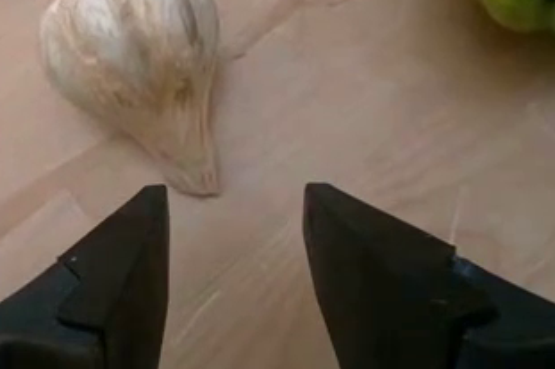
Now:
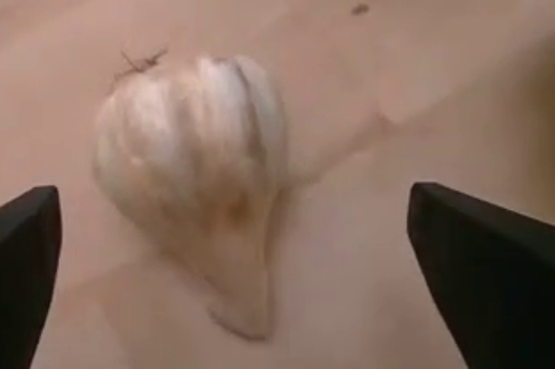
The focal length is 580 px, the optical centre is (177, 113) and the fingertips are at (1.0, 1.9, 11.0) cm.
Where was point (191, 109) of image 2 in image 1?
[134, 9]
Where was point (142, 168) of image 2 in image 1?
[96, 66]
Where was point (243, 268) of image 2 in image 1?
[191, 139]
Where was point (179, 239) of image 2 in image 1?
[134, 124]
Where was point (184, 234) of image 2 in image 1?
[139, 119]
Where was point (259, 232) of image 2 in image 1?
[202, 108]
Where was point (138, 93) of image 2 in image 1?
out of view
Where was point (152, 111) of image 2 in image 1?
[98, 14]
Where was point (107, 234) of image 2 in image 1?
[67, 126]
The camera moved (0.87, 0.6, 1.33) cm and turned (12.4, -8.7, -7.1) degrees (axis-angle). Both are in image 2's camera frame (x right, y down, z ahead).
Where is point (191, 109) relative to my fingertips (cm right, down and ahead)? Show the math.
Match in image 1: (134, 9)
Lens distortion: small
Without the rotation = (134, 9) rotated by (-12.4, 8.7, 7.1) degrees = (228, 136)
Shift in x = 228 - 191 = 37 px
Pixels from centre = 228 - 177 = 51 px
Depth = (focal length × move right - pixels from centre × move ahead) / shift = (580 × 0.87 - 51 × 1.33) / 37 = (504.6 - 67.83) / 37 = 436.77 / 37 = 11.8 cm
Right of the camera = (x - centre x) × depth / focal length = (191 - 177) × 11.8 / 580 = 0.3 cm
Down from the camera = (y - centre y) × depth / focal length = (109 - 113) × 11.8 / 580 = -0.1 cm
Offset = (right, down, depth) - fingertips = (0.3, -0.1, 11.8) - (1.0, 1.9, 11.0) = (-0.7, -2.0, 0.8) cm
Between the fingers? maybe
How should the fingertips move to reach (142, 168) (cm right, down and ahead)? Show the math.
Match in image 1: (96, 66)
Lens distortion: small
Without the rotation = (96, 66) rotated by (-12.4, 8.7, 7.1) degrees = (183, 188)
Shift in x = 183 - 142 = 41 px
Pixels from centre = 183 - 177 = 6 px
Depth = (focal length × move right - pixels from centre × move ahead) / shift = (580 × 0.87 - 6 × 1.33) / 41 = (504.6 - 7.98) / 41 = 496.62 / 41 = 12.1 cm
Right of the camera = (x - centre x) × depth / focal length = (142 - 177) × 12.1 / 580 = -0.7 cm
Down from the camera = (y - centre y) × depth / focal length = (168 - 113) × 12.1 / 580 = 1.1 cm
Offset = (right, down, depth) - fingertips = (-0.7, 1.1, 12.1) - (1.0, 1.9, 11.0) = (-1.7, -0.8, 1.1) cm
Between the fingers? maybe
